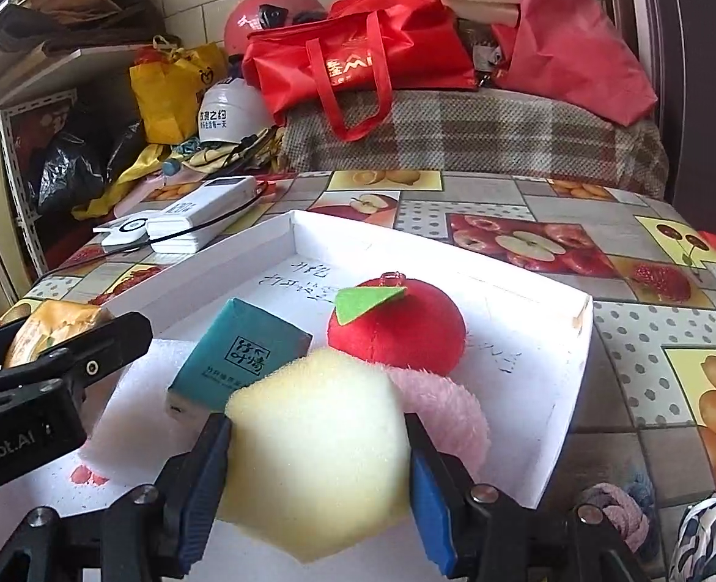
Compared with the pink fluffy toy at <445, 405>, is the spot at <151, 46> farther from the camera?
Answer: Yep.
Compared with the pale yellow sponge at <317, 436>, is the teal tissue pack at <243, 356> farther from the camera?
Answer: Yep.
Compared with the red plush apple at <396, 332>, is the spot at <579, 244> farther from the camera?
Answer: Yep.
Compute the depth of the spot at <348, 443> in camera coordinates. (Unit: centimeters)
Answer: 10.4 cm.
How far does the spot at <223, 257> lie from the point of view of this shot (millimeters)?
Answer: 275 mm.
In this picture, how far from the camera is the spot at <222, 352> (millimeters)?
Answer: 159 mm.
